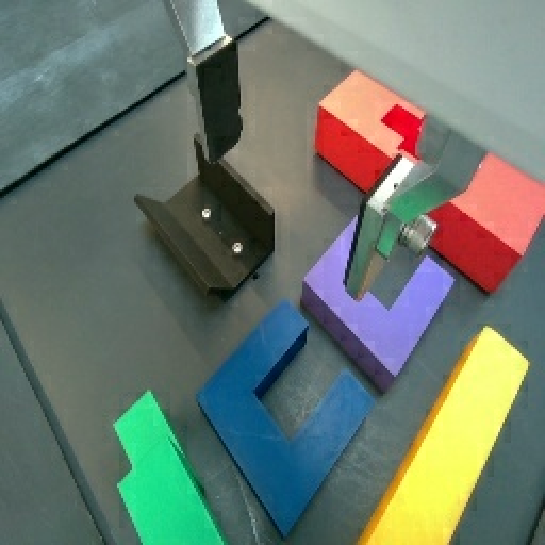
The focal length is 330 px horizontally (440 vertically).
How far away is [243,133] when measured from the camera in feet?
1.426

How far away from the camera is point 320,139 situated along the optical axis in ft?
1.311

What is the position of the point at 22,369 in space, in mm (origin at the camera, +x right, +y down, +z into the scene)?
(-215, 64, 289)

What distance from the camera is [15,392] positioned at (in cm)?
27.2

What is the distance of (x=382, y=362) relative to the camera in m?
0.269

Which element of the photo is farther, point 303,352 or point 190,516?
point 303,352

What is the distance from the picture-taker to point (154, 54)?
46.3 cm

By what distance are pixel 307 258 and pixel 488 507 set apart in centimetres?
21.6

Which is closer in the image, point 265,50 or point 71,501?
point 71,501

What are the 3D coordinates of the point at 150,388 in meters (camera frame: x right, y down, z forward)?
(-0.102, 0.077, 0.290)

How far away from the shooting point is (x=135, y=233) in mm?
364

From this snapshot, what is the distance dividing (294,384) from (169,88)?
1.210 ft

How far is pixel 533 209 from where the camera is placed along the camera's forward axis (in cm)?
30.6

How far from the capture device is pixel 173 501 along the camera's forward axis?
0.551 feet

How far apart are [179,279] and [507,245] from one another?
305 millimetres

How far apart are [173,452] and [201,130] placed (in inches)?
5.17

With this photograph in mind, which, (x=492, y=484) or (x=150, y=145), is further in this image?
(x=150, y=145)
